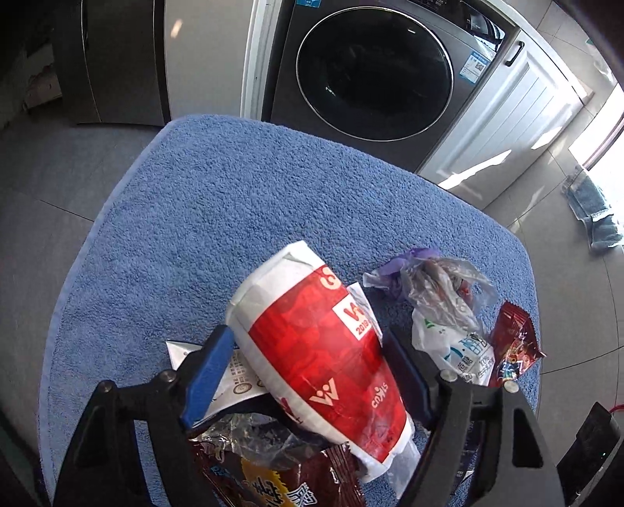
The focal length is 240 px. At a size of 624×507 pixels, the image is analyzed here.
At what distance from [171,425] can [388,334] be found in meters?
0.096

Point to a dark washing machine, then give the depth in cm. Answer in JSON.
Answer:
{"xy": [374, 70], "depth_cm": 51.0}

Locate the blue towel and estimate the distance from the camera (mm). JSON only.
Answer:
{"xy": [233, 203], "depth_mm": 200}

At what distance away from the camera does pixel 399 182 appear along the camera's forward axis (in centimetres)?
25.9

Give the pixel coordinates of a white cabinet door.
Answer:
(503, 129)

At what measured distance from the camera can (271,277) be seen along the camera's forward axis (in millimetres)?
112

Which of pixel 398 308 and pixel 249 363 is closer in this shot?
pixel 249 363

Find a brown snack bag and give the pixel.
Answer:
(281, 479)

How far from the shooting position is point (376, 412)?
0.096 m

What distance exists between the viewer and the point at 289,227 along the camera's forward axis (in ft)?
0.664

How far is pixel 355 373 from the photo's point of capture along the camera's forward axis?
0.099 m

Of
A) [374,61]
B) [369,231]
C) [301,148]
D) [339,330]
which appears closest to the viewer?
[339,330]

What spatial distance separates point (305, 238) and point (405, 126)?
2.293ft

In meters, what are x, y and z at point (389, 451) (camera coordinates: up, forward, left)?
(-0.099, 0.092, -0.042)

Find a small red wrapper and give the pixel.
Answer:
[514, 343]

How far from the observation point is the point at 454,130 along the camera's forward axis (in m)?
0.637

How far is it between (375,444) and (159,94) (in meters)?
1.152

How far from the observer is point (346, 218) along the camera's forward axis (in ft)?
0.721

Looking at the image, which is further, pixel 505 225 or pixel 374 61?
pixel 505 225

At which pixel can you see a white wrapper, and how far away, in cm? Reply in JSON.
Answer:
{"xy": [456, 346], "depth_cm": 14.2}

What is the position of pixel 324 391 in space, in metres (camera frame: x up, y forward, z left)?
(-0.057, 0.094, -0.007)

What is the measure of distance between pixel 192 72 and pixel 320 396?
0.908 meters

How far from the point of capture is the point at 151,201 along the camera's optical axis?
18.3 centimetres
